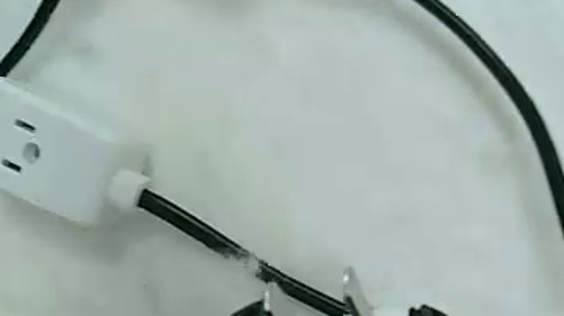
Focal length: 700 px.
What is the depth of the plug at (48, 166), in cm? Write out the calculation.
Physical size ~ 2.8 cm
Opposite edges: (32, 204), (73, 112)
Size in the image = sqrt((73 - 32)**2 + (204 - 112)**2) = 101 px
Distance = focal length * physical size / size in the image = 700 * 2.8 / 101 = 19.4 cm
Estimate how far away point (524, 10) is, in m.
0.178
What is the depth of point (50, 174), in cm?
19.8
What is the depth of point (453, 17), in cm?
17.7
